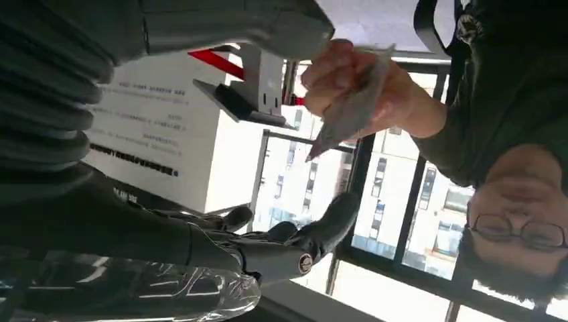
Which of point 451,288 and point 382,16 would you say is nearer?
point 382,16

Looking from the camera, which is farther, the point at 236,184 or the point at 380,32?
the point at 236,184

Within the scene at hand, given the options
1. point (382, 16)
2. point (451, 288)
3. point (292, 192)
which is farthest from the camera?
point (292, 192)

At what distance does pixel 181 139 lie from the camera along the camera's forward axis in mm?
3247

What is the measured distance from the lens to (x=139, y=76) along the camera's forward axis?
11.408 ft

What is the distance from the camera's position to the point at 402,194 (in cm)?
328.3

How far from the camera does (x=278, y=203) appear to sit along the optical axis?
388.6 cm

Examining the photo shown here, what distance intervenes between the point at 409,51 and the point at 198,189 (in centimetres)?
263.9

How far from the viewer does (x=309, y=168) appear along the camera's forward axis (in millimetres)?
3723

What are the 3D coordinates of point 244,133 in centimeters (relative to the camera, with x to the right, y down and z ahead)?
(-47.9, -35.3, 351.2)

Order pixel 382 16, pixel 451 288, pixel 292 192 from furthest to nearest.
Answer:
1. pixel 292 192
2. pixel 451 288
3. pixel 382 16

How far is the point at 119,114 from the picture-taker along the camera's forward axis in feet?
11.818

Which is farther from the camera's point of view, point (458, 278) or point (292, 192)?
point (292, 192)

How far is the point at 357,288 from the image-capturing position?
3410 millimetres

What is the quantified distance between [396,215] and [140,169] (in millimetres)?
3058

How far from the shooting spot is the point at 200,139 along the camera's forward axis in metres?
3.150

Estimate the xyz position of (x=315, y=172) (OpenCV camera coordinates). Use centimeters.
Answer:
(39.0, 11.4, 369.6)

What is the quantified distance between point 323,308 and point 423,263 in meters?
1.233

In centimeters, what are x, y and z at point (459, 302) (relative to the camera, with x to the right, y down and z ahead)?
(174.0, 139.1, 285.8)

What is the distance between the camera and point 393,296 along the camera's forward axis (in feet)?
10.653

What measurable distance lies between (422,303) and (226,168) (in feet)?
8.636

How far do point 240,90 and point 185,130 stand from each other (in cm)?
216.4

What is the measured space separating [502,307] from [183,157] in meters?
3.553
